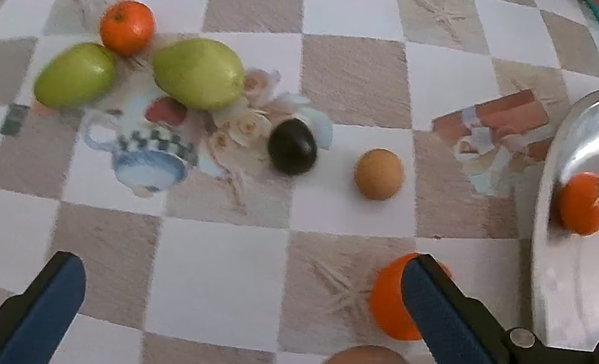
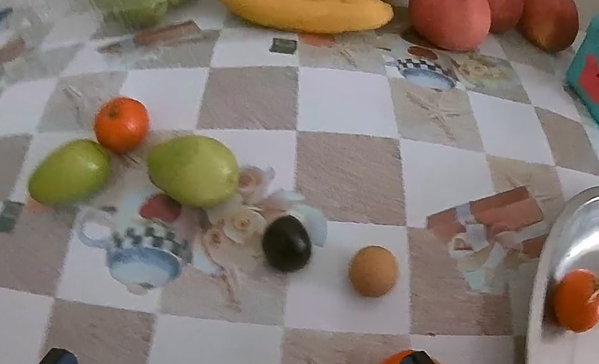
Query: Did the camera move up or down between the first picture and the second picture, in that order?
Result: up
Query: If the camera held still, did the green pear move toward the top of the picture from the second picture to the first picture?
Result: yes
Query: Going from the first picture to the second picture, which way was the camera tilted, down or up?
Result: up
